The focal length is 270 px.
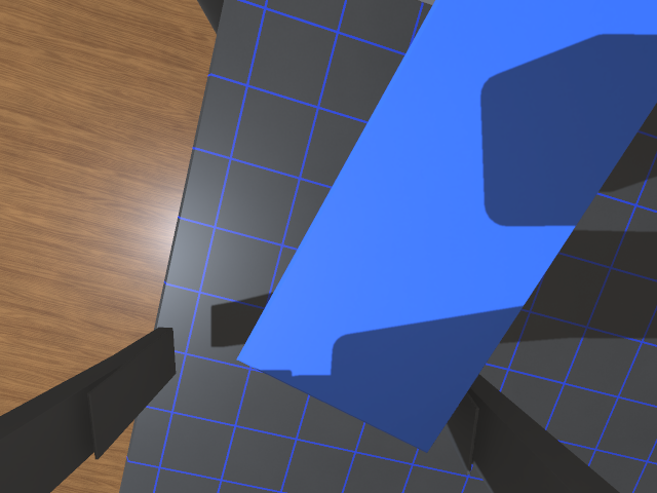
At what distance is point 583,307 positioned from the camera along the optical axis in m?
0.12

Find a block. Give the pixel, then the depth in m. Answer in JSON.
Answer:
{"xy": [457, 203], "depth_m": 0.051}

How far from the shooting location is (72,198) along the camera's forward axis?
68.6 cm

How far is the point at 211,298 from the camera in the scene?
0.374 ft

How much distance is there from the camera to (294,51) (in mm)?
103

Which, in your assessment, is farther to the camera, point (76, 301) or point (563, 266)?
point (76, 301)

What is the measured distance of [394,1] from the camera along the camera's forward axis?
10.2 centimetres

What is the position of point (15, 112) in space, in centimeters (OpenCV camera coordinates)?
(-75.0, -32.1, 65.6)

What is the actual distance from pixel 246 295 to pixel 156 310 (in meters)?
0.76

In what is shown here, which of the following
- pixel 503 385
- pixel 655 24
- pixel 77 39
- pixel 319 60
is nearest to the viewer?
pixel 655 24

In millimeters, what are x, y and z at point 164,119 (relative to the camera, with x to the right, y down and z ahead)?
(-402, -311, 671)

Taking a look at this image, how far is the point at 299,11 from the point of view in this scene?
0.10 meters

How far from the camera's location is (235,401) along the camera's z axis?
0.12m

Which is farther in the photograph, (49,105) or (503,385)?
(49,105)

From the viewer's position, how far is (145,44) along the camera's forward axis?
2.128 feet

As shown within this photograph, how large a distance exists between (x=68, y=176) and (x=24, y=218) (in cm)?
15.8

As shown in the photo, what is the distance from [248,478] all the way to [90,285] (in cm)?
83.0

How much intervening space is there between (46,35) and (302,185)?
0.96 meters
